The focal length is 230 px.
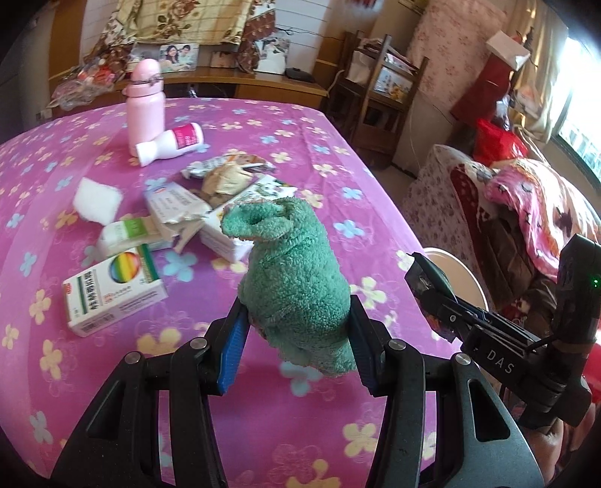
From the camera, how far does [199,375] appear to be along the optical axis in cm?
6.1

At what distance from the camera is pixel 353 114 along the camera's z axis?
123.9cm

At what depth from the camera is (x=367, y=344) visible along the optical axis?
0.254 feet

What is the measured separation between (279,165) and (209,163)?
0.122m

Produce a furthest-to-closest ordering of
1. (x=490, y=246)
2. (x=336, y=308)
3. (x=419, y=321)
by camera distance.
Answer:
1. (x=490, y=246)
2. (x=419, y=321)
3. (x=336, y=308)

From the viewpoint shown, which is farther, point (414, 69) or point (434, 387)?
point (414, 69)

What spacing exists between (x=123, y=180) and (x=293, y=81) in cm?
136.6

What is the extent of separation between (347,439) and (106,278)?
0.254 meters

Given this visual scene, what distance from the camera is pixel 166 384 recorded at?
6.1 cm

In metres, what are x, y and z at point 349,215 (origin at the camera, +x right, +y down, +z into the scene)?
(0.077, -0.045, 0.338)

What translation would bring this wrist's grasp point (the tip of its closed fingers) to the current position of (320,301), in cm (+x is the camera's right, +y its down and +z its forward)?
(1.0, -1.0, -3.3)

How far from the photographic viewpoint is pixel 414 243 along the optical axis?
34.1 centimetres

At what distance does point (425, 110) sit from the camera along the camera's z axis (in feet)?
4.133

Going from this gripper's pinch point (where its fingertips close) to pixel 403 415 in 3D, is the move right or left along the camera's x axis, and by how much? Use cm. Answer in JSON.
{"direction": "right", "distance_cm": 2.8}

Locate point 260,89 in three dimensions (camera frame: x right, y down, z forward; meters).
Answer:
(-0.214, -0.917, 1.125)

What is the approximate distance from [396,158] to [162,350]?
1827 millimetres

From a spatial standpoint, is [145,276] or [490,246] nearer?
[145,276]

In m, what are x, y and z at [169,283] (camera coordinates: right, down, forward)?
(-0.124, 0.037, 0.198)

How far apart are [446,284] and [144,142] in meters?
0.425

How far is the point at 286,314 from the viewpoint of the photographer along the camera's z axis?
0.321ft

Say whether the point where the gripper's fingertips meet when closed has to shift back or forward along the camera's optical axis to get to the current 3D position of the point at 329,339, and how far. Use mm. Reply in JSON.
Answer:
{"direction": "back", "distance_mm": 28}

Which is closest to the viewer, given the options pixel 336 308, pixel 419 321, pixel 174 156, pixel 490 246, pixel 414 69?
pixel 336 308

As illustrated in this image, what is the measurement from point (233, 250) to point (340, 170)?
0.965 feet

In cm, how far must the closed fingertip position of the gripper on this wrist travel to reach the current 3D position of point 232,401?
10.5

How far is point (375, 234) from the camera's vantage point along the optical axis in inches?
12.81

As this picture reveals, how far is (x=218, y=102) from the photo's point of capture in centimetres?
54.9

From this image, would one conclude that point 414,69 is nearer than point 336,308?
No
